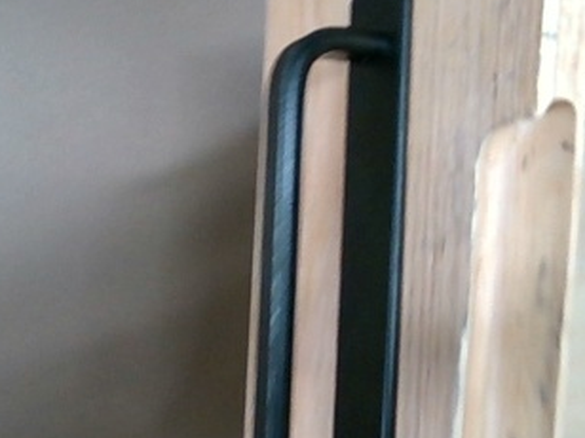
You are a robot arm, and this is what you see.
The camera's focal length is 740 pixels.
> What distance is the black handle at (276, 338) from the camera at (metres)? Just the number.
0.18
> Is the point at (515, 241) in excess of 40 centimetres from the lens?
No
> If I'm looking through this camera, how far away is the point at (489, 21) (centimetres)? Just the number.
16
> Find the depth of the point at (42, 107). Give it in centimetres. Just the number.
40
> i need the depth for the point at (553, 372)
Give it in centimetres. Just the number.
15
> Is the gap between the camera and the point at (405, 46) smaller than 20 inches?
Yes
